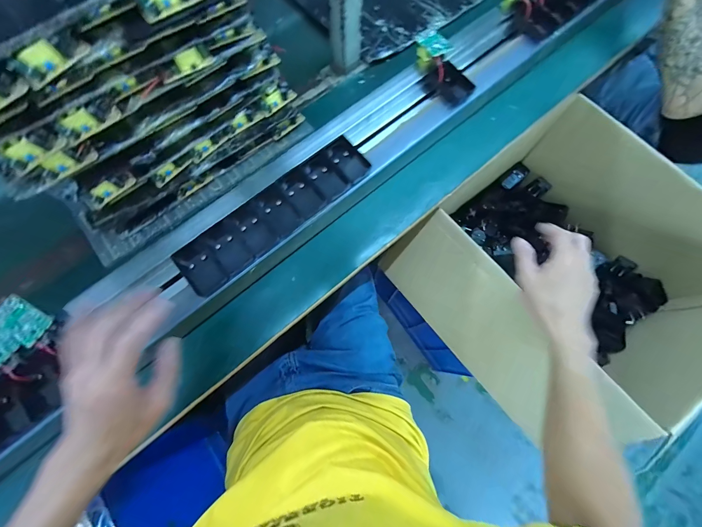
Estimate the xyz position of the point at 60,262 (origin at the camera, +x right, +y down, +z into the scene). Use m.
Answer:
(-0.466, -0.002, 0.474)

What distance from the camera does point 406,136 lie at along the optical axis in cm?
46.7

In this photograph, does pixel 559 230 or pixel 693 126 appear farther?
pixel 693 126

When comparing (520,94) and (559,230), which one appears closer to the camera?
(559,230)

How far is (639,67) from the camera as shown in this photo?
696mm

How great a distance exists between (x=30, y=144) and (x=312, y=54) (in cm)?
53.0

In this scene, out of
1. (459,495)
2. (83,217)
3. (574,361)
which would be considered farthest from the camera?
(459,495)

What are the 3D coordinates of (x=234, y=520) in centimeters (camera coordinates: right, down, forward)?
(-12.5, 27.5, 31.6)

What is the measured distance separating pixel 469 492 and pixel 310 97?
1.166 meters

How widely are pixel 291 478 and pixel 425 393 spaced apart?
2.776 feet

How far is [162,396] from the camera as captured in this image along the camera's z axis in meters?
0.302

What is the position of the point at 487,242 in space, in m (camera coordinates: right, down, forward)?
(0.363, -0.055, 0.786)

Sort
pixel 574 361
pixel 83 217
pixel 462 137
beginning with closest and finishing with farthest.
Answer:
pixel 574 361 → pixel 83 217 → pixel 462 137

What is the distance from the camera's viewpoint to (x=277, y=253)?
1.435ft

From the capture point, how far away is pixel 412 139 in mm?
465

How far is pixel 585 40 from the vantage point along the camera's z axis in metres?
0.612

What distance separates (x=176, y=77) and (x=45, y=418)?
442mm

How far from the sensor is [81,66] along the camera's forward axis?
305 millimetres

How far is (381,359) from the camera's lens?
0.545 meters

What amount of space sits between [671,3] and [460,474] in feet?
4.104

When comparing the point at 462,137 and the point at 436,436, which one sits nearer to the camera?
the point at 462,137

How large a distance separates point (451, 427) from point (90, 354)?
42.26 inches

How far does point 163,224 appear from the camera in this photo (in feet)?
1.563
